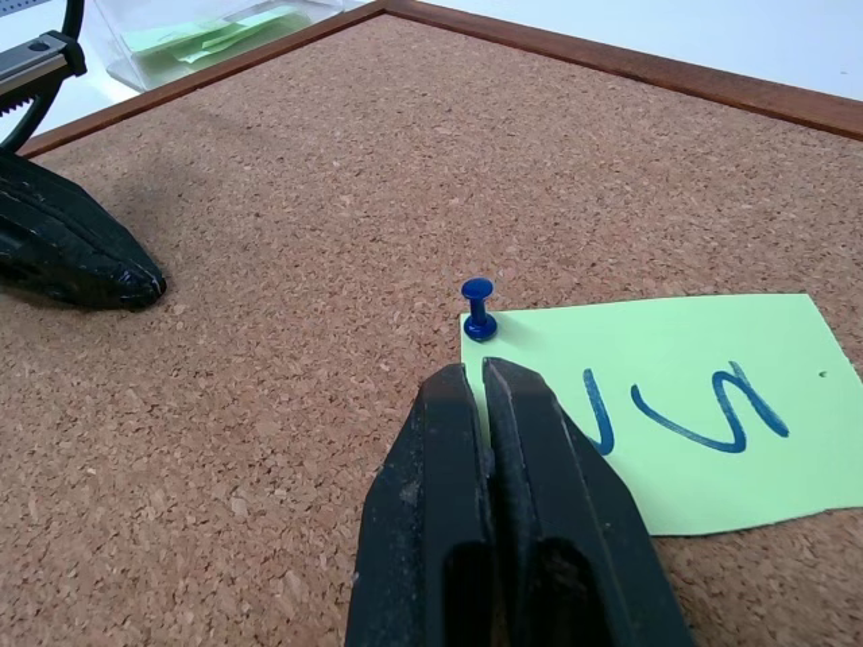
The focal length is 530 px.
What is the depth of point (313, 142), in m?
0.203
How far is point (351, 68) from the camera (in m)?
0.251
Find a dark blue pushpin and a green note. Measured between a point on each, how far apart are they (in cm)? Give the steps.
Dark blue pushpin: pixel (479, 307), depth: about 11.5 cm
Green note: pixel (674, 411), depth: about 10.2 cm
Offset in the image plane: about 4.2 cm
Depth offset = 11.5 - 10.2 = 1.3 cm
Distance = sqrt(offset in the image plane^2 + depth offset^2) = sqrt(4.2^2 + 1.3^2) = 4.4 cm
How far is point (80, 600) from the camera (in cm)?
9.4
